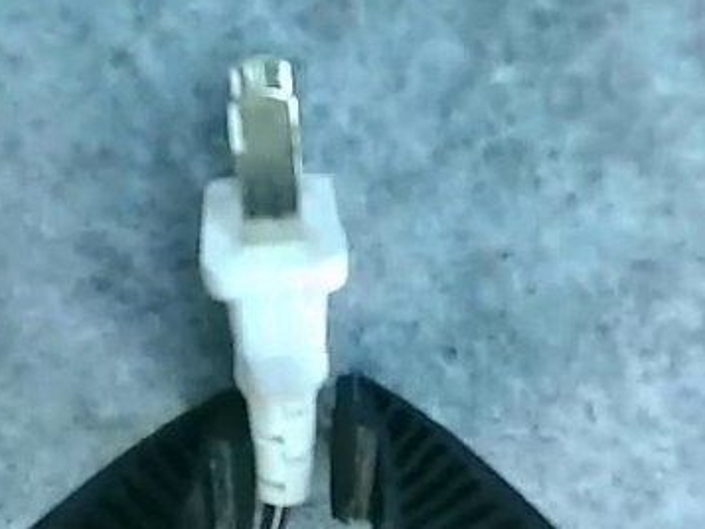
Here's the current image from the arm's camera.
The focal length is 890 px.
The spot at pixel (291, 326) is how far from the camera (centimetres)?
10.4 cm
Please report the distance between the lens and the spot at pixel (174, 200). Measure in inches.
4.9 in
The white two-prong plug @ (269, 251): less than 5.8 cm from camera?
no
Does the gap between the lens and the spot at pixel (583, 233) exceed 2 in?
yes
